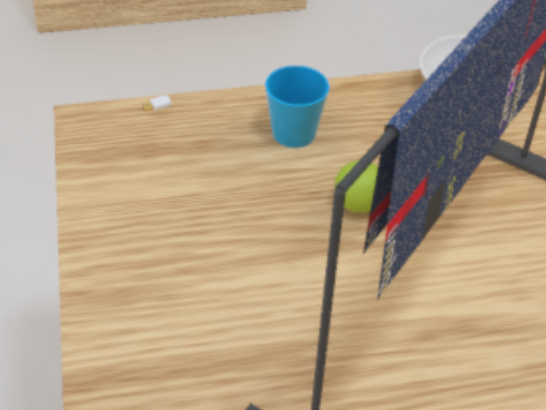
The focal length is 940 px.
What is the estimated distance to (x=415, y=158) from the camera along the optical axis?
0.75 meters

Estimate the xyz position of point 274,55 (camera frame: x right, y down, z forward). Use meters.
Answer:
(0.005, -0.393, 2.454)

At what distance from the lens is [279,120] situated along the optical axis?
1194mm

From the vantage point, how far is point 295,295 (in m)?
1.06

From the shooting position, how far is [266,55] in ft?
8.05

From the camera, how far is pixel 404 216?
2.605 feet

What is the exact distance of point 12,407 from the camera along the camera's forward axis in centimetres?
171.6

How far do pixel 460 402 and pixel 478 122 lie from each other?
0.29m

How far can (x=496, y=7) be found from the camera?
79.8 cm

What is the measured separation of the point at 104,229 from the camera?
112.1 centimetres

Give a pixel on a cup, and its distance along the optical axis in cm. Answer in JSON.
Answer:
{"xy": [292, 117], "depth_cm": 117.8}

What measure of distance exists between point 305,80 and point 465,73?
0.47m

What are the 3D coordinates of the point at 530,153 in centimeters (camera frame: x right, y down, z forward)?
(33.3, -6.7, 121.8)
